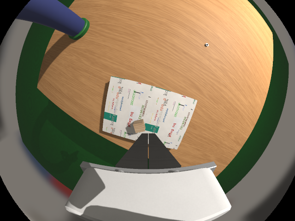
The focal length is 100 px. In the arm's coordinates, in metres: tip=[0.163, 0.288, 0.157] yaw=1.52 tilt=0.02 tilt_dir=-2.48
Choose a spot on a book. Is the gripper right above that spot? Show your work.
Book: at (148, 107)
Going straight down, the gripper lands at: (149, 106)
Offset right in the image ≈ -0.003 m
Offset up in the image ≈ 0.000 m
Image right, in the arm's axes = (cos(yaw), sin(yaw)) = (cos(1.52), sin(1.52)) = (0.051, 0.999)
Image up, in the arm's axes = (-sin(yaw), cos(yaw)) = (-0.999, 0.051)
Move = offset right * image right + offset up * image up = -0.003 * (0.051, 0.999) + 0.000 * (-0.999, 0.051) = (0.000, -0.003) m
New position = tip + move = (0.163, 0.288) + (0.000, -0.003) = (0.163, 0.285) m
Distance to move = sqrt(0.000^2 + (-0.003)^2) = 0.003 m
Lined up (within 0.02 m)? 0.003 < 0.02, so yes
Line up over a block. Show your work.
Block: at (139, 126)
Going straight down, the gripper lands at: (149, 106)
Offset right in the image ≈ -0.025 m
Offset up in the image ≈ -0.043 m
Image right, in the arm's axes = (cos(yaw), sin(yaw)) = (cos(1.52), sin(1.52)) = (0.051, 0.999)
Image up, in the arm's axes = (-sin(yaw), cos(yaw)) = (-0.999, 0.051)
Move = offset right * image right + offset up * image up = -0.025 * (0.051, 0.999) + (-0.043) * (-0.999, 0.051) = (0.042, -0.027) m
New position = tip + move = (0.163, 0.288) + (0.042, -0.027) = (0.205, 0.261) m
Distance to move = sqrt(0.042^2 + (-0.027)^2) = 0.050 m
Lined up before the move (within 0.02 m)? 0.050 >= 0.02, so no
